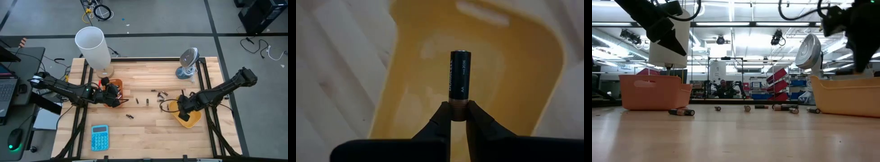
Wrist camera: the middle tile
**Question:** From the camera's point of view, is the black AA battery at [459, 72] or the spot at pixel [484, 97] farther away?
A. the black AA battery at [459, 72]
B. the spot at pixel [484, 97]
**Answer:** B

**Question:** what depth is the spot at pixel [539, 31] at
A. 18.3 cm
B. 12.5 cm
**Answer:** A

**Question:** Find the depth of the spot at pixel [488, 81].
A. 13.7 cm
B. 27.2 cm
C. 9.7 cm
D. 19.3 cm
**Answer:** D

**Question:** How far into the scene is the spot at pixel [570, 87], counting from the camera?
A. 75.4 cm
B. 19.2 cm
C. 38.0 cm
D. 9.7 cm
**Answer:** B

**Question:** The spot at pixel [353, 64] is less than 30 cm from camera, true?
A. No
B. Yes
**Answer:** B

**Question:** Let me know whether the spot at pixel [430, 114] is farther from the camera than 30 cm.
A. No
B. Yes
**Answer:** A

